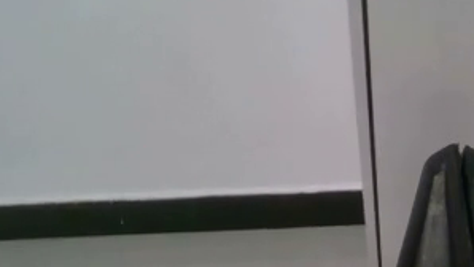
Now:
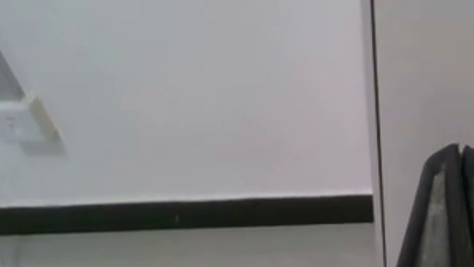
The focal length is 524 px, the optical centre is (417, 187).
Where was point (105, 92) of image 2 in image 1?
[9, 56]
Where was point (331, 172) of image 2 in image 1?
[312, 161]
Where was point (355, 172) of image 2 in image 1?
[345, 164]
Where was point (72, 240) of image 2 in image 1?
out of view
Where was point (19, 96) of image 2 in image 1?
out of view
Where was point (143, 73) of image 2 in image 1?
[57, 29]
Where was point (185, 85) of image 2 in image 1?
[114, 45]
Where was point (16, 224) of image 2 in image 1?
out of view
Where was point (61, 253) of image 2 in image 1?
out of view
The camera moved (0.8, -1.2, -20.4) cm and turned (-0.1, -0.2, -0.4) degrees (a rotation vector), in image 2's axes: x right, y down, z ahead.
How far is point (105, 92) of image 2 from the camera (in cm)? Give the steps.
In image 1: (9, 56)
Lens distortion: small
Without the rotation = (9, 56) rotated by (0.1, 0.2, 0.4) degrees = (13, 53)
Shift in x = 13 − 105 = -92 px
Pixels from centre = 13 − 417 = -404 px
Depth = (focal length × move right − pixels from centre × move ahead) ÷ shift = (524 × 0.8 − (-404) × (-20.4)) ÷ (-92) = (419.2 − 8241.6) ÷ (-92) = -7822.4 ÷ (-92) = 85.0 cm
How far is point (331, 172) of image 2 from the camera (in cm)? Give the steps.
In image 1: (312, 161)
Lens distortion: small
Without the rotation = (312, 161) rotated by (0.1, 0.2, 0.4) degrees = (314, 159)
Shift in x = 314 − 331 = -17 px
Pixels from centre = 314 − 417 = -103 px
Depth = (focal length × move right − pixels from centre × move ahead) ÷ shift = (524 × 0.8 − (-103) × (-20.4)) ÷ (-17) = (419.2 − 2101.2) ÷ (-17) = -1682 ÷ (-17) = 98.9 cm
